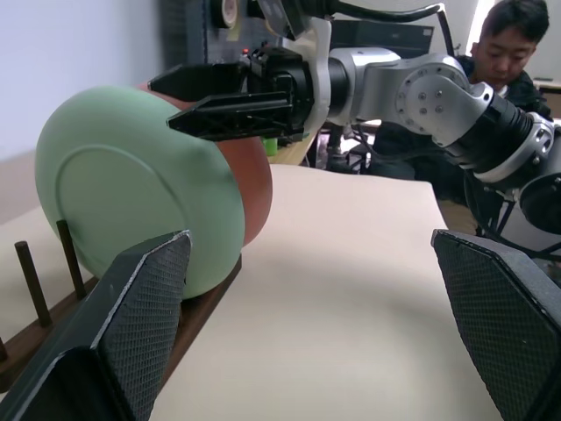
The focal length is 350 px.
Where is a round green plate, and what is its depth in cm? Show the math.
Position in the image: (129, 180)
Endpoints: (53, 113), (224, 277)
Size in pixels = √((224 - 53)² + (277 - 113)²) = 237 px
Real size ≈ 18.2 cm
Depth = focal length × real size / size in pixels = 350 × 18.2 / 237 = 26.9 cm
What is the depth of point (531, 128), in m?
0.263
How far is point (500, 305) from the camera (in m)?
0.071
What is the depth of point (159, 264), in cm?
8.1
